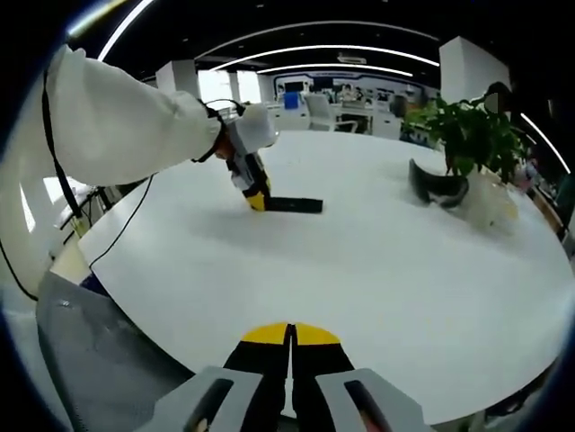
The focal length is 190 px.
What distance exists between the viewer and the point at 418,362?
13.9 centimetres

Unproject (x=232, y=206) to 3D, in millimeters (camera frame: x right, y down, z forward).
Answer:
(-129, -55, 413)

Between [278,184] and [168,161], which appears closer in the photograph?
[168,161]

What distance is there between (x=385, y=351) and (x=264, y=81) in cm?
652.8

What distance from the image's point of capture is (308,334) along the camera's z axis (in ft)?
0.28

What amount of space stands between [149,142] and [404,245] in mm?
411

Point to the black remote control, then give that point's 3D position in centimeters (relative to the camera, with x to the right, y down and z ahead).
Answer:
(291,206), at (0.5, -4.8, 37.4)

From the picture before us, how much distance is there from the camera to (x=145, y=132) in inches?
6.20

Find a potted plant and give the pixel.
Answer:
[473, 135]

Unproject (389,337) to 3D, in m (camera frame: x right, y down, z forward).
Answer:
(0.117, 0.124, 0.172)

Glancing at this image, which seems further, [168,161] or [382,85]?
[382,85]

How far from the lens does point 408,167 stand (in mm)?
538

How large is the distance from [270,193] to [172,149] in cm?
25.9

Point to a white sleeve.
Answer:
(117, 126)

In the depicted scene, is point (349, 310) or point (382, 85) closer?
point (349, 310)

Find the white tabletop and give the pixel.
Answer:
(376,270)

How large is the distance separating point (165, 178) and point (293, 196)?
0.59m

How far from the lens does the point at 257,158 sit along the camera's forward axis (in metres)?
0.35

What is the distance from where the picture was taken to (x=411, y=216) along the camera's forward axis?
33.7 cm

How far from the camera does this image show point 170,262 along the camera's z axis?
291mm

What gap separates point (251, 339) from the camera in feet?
0.26
